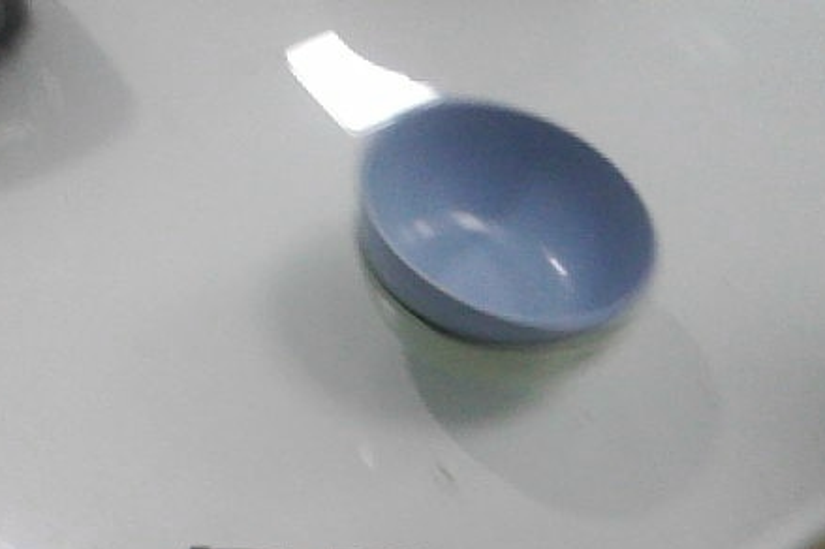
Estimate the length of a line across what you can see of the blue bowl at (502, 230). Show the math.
Real size ≈ 12.9 cm
Opposite edges: (362, 192), (651, 264)
Apparent size = sqrt((651 - 362)^2 + (264 - 192)^2) = 298 px
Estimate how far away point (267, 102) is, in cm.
56.8
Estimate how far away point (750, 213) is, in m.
0.506
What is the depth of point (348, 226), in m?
0.505
